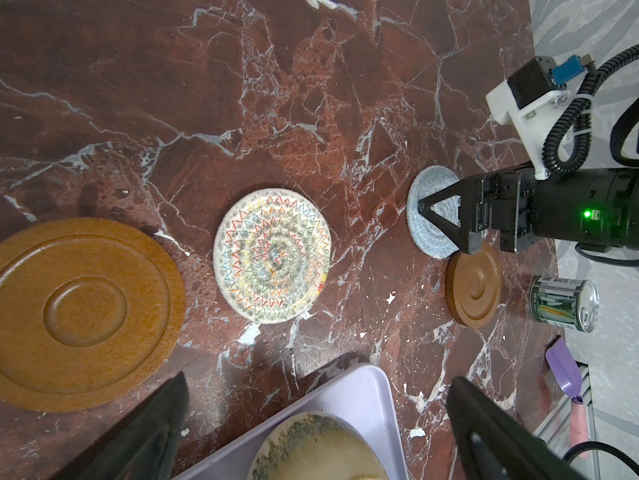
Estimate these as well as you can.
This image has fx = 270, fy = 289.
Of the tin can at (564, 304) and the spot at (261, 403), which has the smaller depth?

spot at (261, 403)

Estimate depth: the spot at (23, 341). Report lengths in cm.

15.0

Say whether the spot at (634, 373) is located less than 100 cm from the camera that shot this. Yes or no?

Yes.

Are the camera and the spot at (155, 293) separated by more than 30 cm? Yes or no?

No.

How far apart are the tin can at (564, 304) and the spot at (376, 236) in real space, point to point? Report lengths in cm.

34.8

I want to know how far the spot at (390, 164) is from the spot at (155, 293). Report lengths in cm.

25.0

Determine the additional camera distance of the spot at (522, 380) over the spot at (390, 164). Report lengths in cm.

14.3

